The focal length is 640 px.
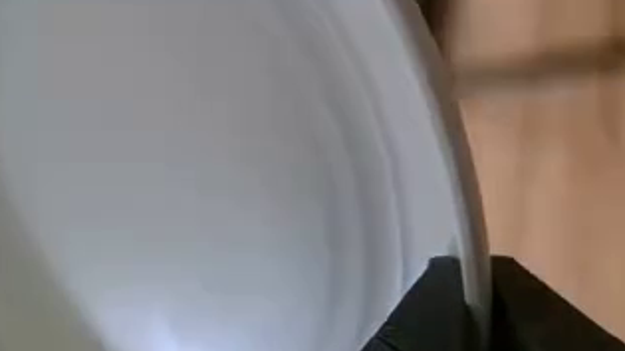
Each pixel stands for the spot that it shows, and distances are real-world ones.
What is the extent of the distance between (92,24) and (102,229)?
5.0cm

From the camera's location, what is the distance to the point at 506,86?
0.364 meters

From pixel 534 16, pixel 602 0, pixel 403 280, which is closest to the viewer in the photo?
pixel 403 280

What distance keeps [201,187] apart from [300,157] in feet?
0.097

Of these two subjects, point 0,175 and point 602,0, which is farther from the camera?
point 602,0

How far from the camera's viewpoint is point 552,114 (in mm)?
333

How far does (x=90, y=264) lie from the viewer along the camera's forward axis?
0.174 m

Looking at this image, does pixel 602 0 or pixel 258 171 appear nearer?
pixel 258 171

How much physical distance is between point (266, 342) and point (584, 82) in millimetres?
250

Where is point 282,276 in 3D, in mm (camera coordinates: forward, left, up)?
(142, 6, -22)

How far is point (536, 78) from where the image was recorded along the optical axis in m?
0.349

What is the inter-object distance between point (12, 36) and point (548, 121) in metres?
0.260

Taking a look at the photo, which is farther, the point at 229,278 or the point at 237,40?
the point at 229,278

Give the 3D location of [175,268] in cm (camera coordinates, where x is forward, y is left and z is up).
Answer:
(15.9, 3.1, -2.2)

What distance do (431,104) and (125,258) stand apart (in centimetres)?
10.7

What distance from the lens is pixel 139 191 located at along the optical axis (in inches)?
6.23

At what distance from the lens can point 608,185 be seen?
29.5cm

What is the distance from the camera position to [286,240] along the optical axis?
0.453 ft

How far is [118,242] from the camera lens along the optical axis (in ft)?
0.547

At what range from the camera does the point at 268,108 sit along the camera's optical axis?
130 millimetres

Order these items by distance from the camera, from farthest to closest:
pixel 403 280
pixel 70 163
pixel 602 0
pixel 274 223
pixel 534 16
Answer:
pixel 534 16
pixel 602 0
pixel 70 163
pixel 274 223
pixel 403 280

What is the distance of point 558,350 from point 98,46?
0.121m

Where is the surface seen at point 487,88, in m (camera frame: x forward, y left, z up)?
(0.376, -0.105, 0.053)
